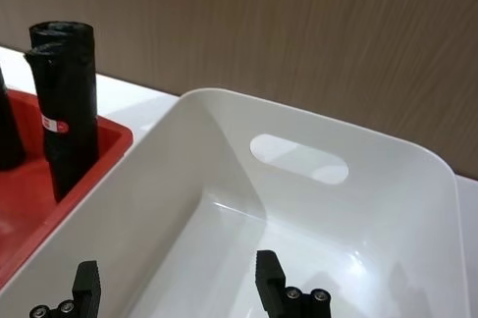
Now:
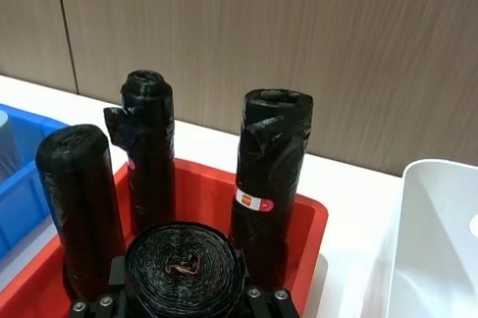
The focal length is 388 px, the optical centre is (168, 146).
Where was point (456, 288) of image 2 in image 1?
[253, 206]
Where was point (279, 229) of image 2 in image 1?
[81, 150]
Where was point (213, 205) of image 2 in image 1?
hidden
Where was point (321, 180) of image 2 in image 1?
hidden
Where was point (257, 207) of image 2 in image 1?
[55, 129]
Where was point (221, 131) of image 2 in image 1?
[104, 76]
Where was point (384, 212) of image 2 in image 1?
hidden
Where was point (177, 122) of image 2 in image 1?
hidden
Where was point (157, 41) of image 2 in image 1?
out of view
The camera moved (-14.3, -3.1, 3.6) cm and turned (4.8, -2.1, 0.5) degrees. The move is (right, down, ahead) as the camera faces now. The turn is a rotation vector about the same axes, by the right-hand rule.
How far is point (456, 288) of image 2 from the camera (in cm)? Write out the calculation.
Same point in image 1: (253, 206)
Lens distortion: small
With the camera's turn undone = (253, 206) rotated by (-4.8, 2.1, -0.5) degrees = (270, 240)
Shift in x = 270 − 456 = -186 px
Pixels from centre = 270 − 168 = 102 px
Depth = (focal length × move right − pixels from centre × move ahead) / shift = (388 × (-14.3) − 102 × 3.6) / (-186) = (-5548.4 − 367.2) / (-186) = -5915.6 / (-186) = 31.8 cm
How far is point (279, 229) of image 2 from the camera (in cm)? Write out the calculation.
Same point in image 1: (81, 150)
Lens distortion: small
With the camera's turn undone = (81, 150) rotated by (-4.8, 2.1, -0.5) degrees = (96, 183)
Shift in x = 96 − 279 = -183 px
Pixels from centre = 96 − 168 = -72 px
Depth = (focal length × move right − pixels from centre × move ahead) / shift = (388 × (-14.3) − (-72) × 3.6) / (-183) = (-5548.4 − (-259.2)) / (-183) = -5289.2 / (-183) = 28.9 cm
